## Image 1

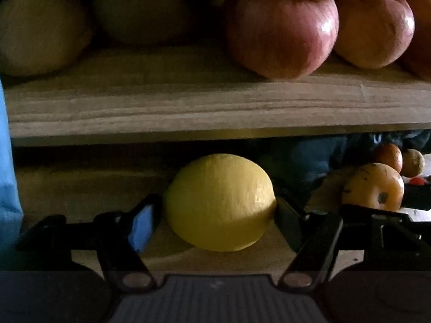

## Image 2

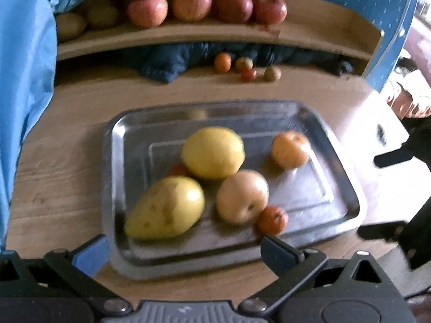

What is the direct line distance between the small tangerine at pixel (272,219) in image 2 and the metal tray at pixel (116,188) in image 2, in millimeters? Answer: 159
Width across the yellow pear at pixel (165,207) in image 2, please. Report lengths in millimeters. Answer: 49
